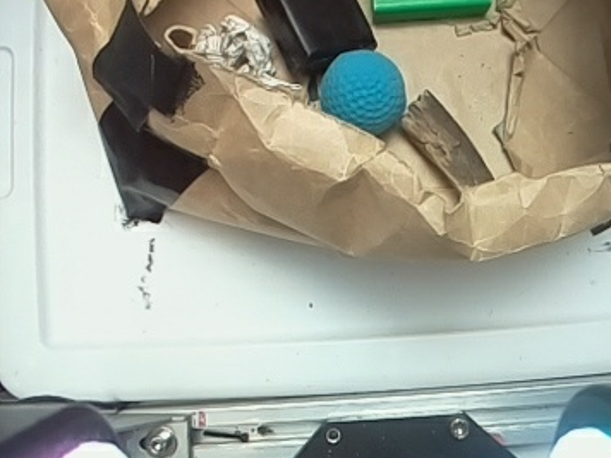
Pick the farther one: the blue ball seen at (362, 90) or the paper nest seen at (313, 162). blue ball
Pick the farther one: the spot at (199, 74) or the lid seen at (366, 318). lid seen at (366, 318)
Depth of the wood chip seen at (448, 141) from the viewer, in inches? 11.1
If you measured straight from the lid seen at (366, 318) to the paper nest seen at (313, 162) with a ruler, what would you get, in inches? 4.9
